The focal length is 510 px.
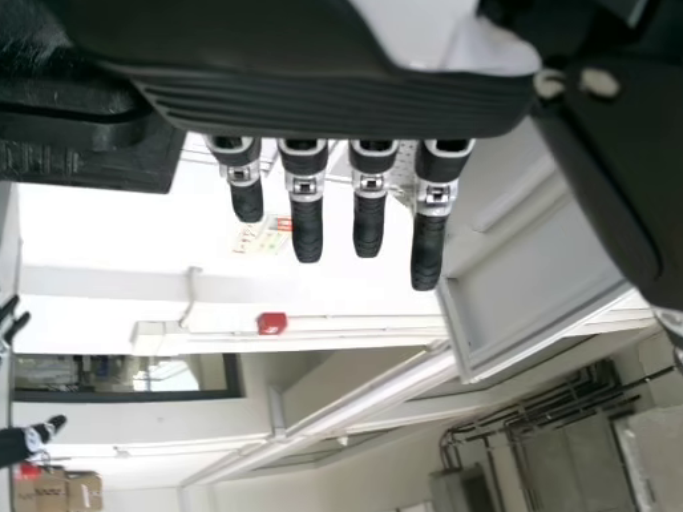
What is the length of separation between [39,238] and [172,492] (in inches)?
157.14

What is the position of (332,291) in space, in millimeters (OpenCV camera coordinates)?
(-29, 118, 1692)

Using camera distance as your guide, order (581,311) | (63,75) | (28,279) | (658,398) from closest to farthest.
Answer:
(63,75)
(581,311)
(28,279)
(658,398)

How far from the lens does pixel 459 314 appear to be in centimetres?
103.1

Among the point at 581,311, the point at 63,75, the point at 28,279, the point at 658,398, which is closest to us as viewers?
the point at 63,75

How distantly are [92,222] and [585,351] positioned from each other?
2891 millimetres

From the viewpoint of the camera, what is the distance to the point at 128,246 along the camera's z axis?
1321mm

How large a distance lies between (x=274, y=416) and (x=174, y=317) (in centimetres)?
195.4

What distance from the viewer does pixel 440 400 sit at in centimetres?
342.3

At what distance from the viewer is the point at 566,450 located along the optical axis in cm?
300.8

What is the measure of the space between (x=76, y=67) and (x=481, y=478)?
3928 mm

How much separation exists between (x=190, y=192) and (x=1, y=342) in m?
0.804

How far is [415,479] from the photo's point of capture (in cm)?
394.4

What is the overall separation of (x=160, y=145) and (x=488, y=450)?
3729mm

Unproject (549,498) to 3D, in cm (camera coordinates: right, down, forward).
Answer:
(137.5, 162.3, 303.0)

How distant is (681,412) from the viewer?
2.467m

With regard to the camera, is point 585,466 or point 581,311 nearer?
point 581,311

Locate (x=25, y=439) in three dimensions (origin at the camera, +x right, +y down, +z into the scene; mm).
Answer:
(-261, 153, 361)

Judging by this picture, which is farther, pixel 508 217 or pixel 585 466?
pixel 585 466

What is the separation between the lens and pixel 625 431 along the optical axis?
8.928ft

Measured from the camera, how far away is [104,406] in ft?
9.795

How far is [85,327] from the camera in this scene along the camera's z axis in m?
1.489

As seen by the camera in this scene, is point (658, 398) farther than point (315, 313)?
Yes
